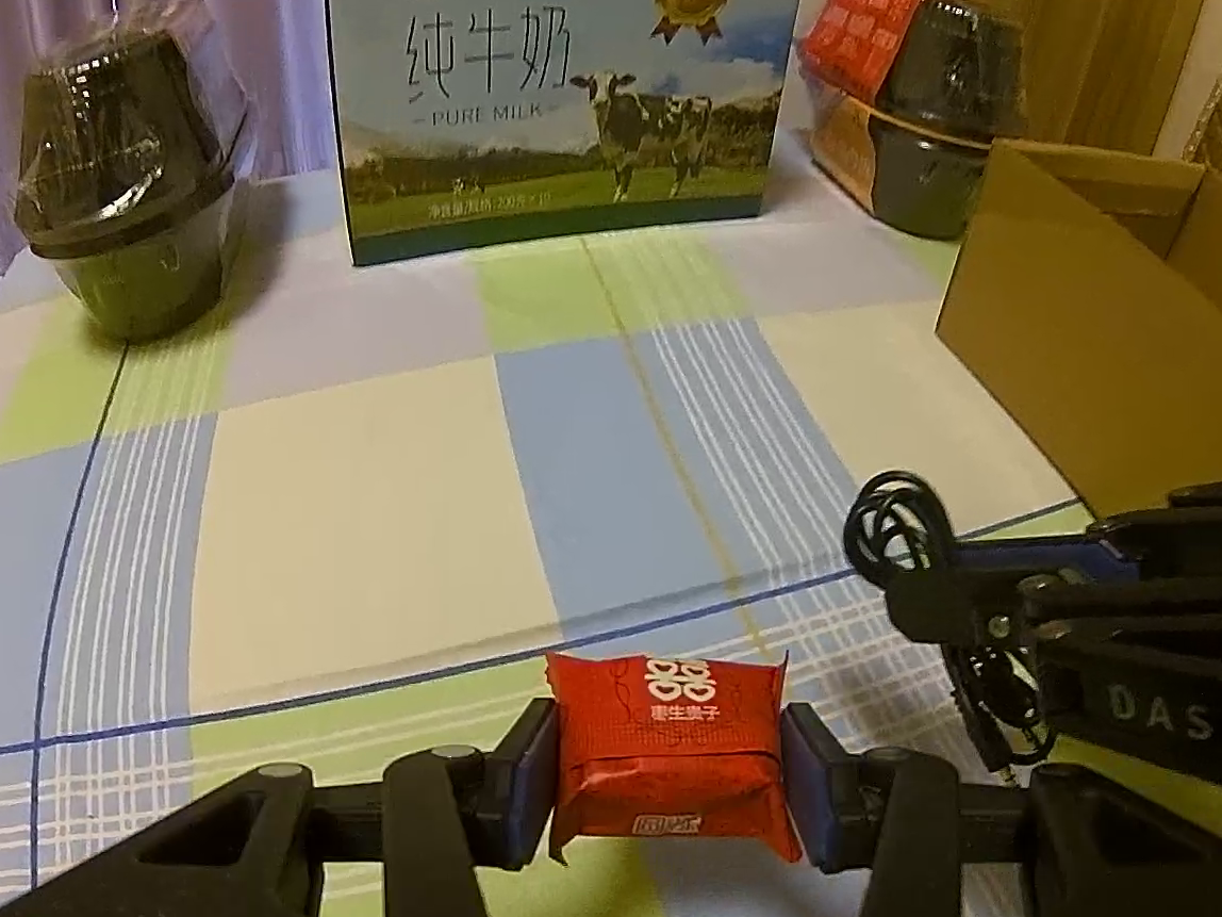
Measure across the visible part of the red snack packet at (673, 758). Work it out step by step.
True size ~ 3.3 cm
Edges: (673, 833), (675, 660)
Apparent size = sqrt((675 - 673)**2 + (833 - 660)**2) = 173 px
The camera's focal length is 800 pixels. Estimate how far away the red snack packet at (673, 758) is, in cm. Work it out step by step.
Depth = focal length * true size / apparent size = 800 * 3.3 / 173 = 15.3 cm
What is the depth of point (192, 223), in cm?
34.0
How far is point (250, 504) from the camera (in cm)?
31.6
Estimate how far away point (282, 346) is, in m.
0.39
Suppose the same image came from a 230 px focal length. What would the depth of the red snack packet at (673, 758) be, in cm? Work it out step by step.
Depth = focal length * true size / apparent size = 230 * 3.3 / 173 = 4.4 cm
